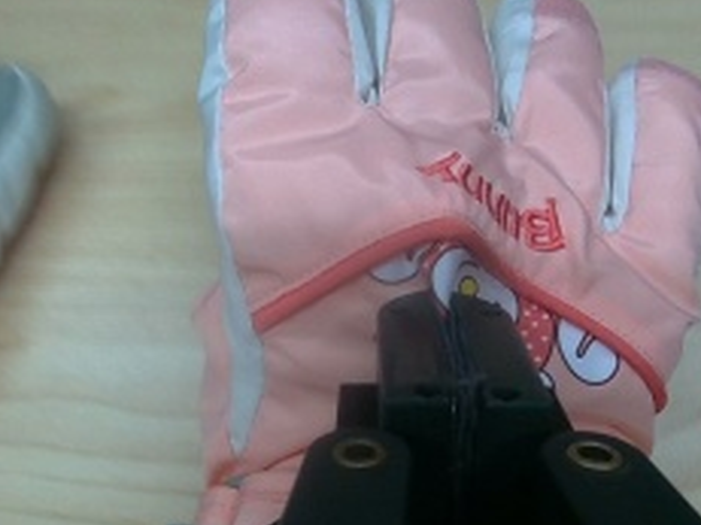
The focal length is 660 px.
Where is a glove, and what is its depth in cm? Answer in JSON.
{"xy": [438, 162], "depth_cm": 12.1}
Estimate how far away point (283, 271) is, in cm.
11.8
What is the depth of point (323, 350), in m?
0.116
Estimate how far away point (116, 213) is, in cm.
19.8
